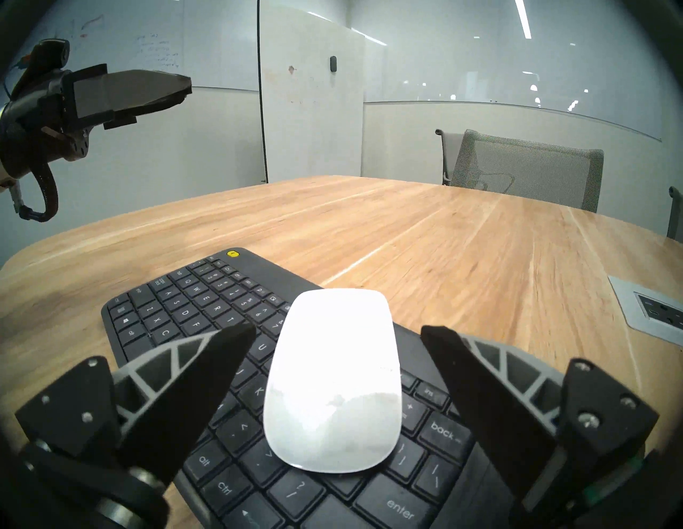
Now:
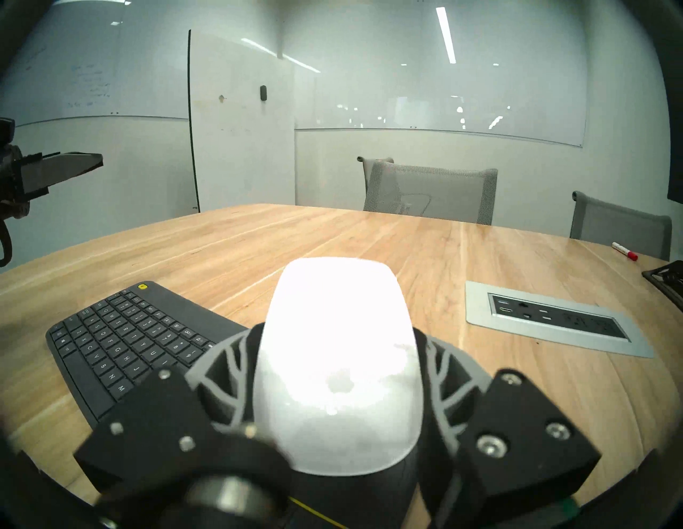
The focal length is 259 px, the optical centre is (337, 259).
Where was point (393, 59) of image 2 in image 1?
[469, 30]
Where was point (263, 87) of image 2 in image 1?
[333, 58]
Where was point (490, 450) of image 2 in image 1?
on the gripper
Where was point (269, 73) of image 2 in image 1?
[338, 45]
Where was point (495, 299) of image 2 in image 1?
[642, 299]
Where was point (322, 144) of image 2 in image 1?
[390, 118]
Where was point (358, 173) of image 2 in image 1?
[428, 150]
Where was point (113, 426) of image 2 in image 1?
on the gripper
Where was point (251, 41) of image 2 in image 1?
[318, 13]
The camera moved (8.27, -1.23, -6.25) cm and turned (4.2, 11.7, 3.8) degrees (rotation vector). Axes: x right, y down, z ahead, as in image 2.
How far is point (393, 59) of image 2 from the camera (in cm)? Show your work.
Same point in image 1: (469, 30)
Lens distortion: too large to triangulate
Estimated depth: about 226.5 cm
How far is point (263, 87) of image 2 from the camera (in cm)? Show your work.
Same point in image 1: (333, 58)
Lens distortion: too large to triangulate
Estimated depth: about 219.5 cm
